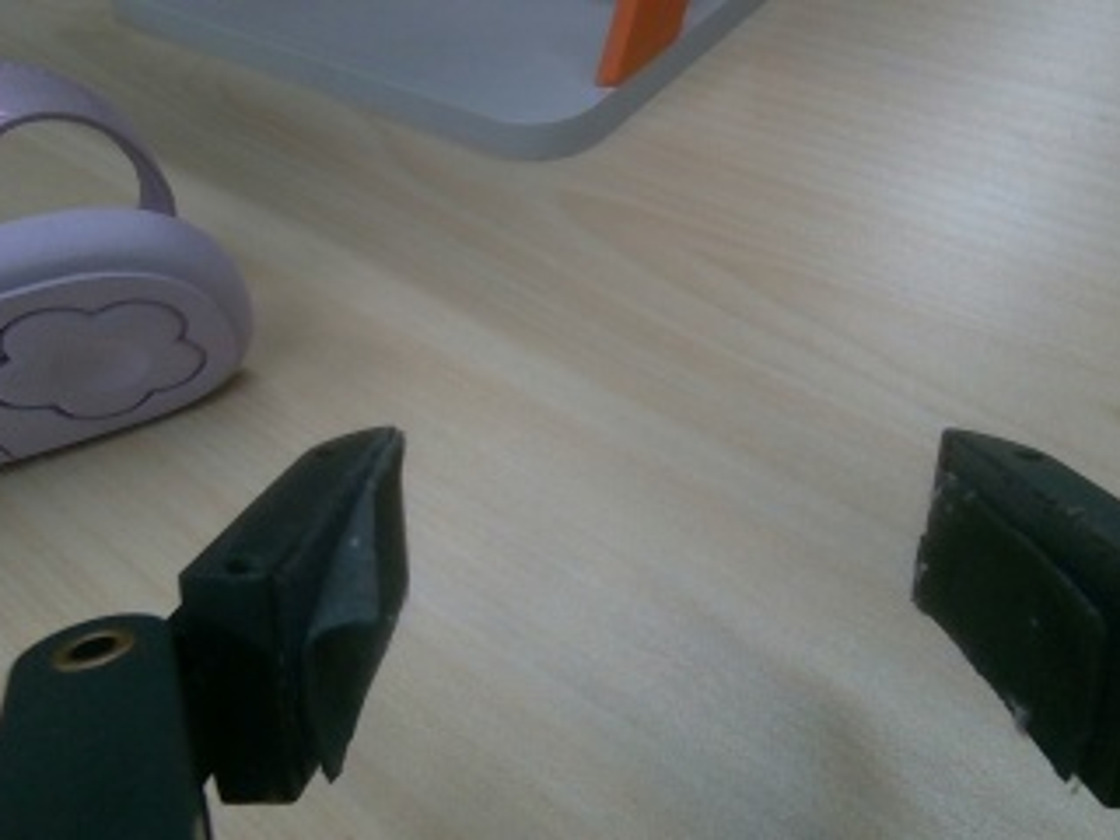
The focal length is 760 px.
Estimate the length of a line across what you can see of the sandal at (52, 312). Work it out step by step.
True span ~ 7.2 cm
Opposite edges: (52, 78), (52, 446)
Span in the image = 446 - 78 = 368 px
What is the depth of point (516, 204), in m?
0.21
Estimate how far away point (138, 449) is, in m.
0.17
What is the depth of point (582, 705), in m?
0.13
